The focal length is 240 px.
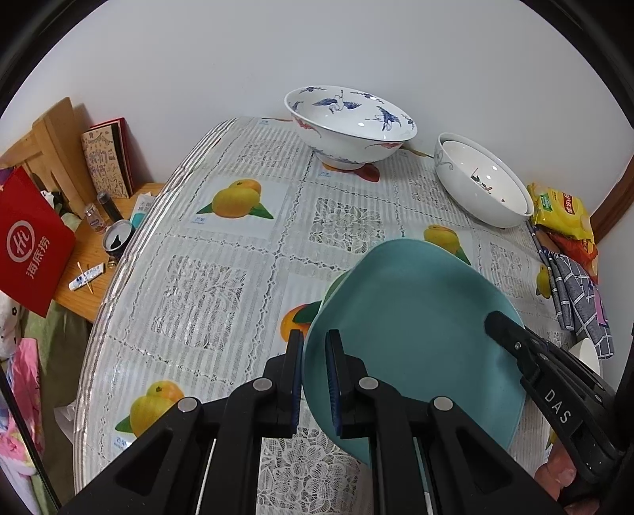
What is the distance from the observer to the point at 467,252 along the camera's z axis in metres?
0.27

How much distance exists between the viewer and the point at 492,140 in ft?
1.04

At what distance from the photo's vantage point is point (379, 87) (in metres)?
0.30

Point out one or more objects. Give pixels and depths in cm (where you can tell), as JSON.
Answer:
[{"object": "red bag", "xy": [32, 242]}, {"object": "teal square plate", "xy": [412, 337], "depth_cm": 13.8}, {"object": "cluttered wooden stand", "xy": [91, 234]}, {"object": "table", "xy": [206, 285], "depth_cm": 20.7}, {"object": "blue crane-pattern bowl", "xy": [349, 127], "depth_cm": 33.6}]

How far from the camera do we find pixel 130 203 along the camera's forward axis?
46.3 centimetres

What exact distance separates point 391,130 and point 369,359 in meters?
0.33

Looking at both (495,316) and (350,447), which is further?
(495,316)

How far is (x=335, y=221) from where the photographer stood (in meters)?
0.26

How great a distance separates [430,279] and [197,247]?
0.692 ft

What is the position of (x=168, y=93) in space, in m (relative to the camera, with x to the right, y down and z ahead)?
(-0.286, -0.361, 0.315)

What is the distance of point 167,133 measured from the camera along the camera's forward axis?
0.40 meters

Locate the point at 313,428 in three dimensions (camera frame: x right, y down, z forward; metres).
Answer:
(0.000, 0.118, 0.162)

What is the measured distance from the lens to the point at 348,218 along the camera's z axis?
26.7cm

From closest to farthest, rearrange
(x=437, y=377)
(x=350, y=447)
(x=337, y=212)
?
1. (x=350, y=447)
2. (x=437, y=377)
3. (x=337, y=212)

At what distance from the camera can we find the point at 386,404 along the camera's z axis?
0.217ft

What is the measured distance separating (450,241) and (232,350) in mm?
266

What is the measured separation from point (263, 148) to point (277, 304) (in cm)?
24.0

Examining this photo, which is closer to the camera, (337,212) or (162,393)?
(162,393)
